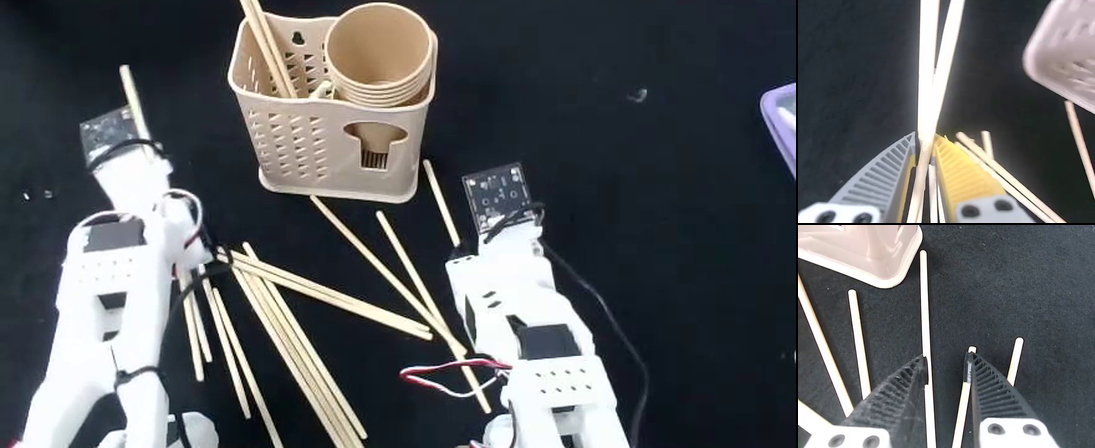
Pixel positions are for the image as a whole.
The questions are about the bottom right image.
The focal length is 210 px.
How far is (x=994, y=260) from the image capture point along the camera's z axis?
0.19 meters

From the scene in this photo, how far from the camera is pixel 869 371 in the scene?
15.4 centimetres

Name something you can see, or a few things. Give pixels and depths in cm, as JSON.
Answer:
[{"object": "basket", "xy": [868, 252], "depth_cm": 13.6}]

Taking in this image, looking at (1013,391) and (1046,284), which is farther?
(1046,284)

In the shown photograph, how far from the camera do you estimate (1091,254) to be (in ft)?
0.66

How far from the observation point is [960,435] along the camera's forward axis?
14.7 centimetres

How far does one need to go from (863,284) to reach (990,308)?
0.11 meters

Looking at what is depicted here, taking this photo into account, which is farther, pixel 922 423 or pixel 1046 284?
pixel 1046 284

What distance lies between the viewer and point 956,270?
7.25 inches

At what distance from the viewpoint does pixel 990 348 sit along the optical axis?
167 millimetres

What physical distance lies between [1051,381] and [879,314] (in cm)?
14.4

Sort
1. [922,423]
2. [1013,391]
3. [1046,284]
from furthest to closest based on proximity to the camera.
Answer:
[1046,284] → [922,423] → [1013,391]

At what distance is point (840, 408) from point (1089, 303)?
0.22m

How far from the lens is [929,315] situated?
17.0 cm

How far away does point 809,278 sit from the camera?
169 millimetres

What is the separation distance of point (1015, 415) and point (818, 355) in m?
0.14

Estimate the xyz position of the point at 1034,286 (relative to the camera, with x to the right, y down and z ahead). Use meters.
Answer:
(0.080, -0.042, 0.186)

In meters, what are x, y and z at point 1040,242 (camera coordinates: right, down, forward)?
(0.091, -0.086, 0.200)
